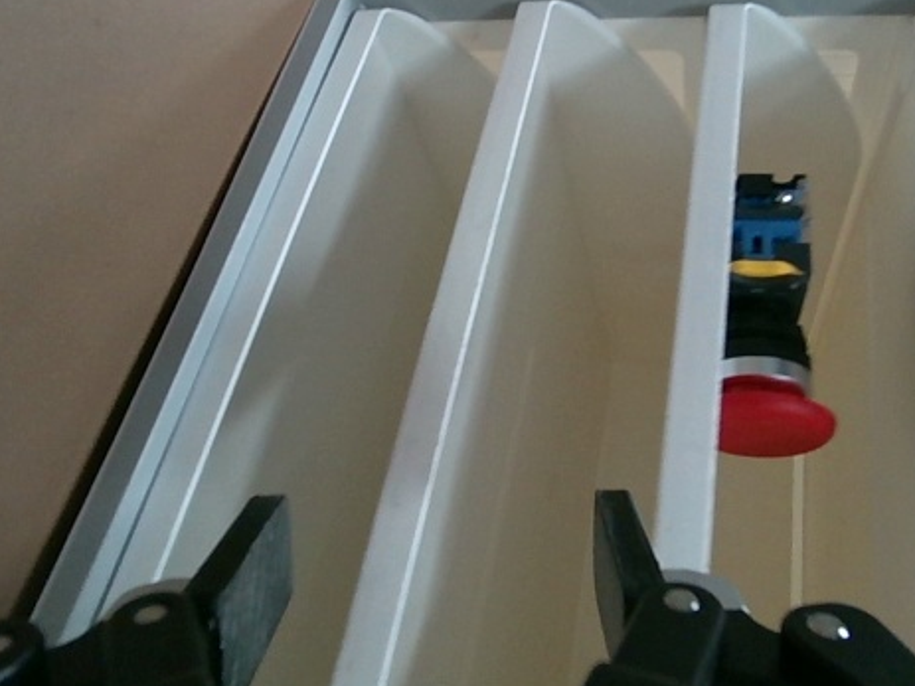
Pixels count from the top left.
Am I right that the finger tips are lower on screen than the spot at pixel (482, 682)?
No.
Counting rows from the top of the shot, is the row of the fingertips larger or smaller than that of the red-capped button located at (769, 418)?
Larger.
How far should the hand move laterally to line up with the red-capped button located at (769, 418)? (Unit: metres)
Right by 0.081 m.
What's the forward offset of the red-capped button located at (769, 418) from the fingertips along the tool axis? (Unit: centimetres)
3.2 cm.
